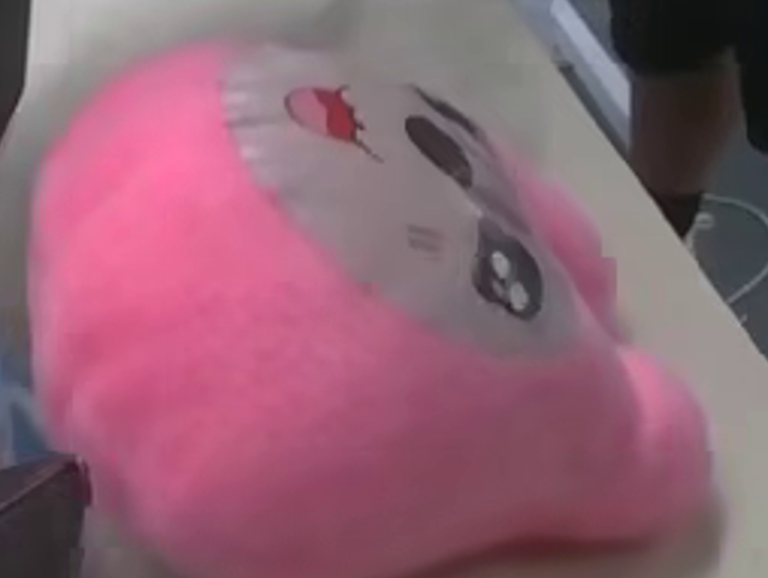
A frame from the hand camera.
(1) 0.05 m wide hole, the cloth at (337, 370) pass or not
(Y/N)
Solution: N
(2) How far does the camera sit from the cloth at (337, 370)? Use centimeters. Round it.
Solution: About 14 cm
